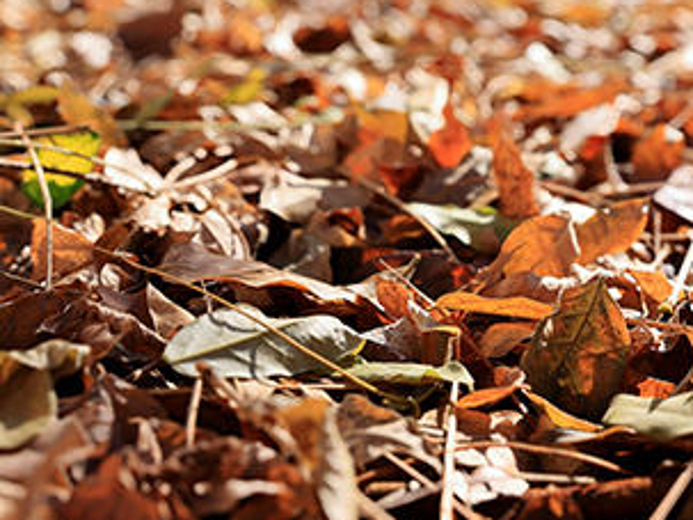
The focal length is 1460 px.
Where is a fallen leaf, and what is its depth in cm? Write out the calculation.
Location: (261, 344)
Opposite edges: (165, 349), (364, 342)
Size in the image = sqrt((364 - 165)**2 + (349 - 342)**2) = 199 px
Actual size ~ 5.4 cm
Depth = focal length * actual size / size in the image = 1460 * 5.4 / 199 = 39.6 cm
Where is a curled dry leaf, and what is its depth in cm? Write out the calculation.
Location: (579, 351)
Opposite edges: (566, 408), (595, 278)
Size in the image = sqrt((595 - 566)**2 + (408 - 278)**2) = 133 px
Actual size ~ 3.6 cm
Depth = focal length * actual size / size in the image = 1460 * 3.6 / 133 = 39.5 cm
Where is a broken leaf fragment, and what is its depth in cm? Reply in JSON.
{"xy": [328, 495], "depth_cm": 33.0}
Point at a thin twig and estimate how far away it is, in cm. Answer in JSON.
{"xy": [666, 509], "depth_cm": 34.1}
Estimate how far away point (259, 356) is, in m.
0.391
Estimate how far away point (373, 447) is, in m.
0.361
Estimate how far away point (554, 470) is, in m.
0.372
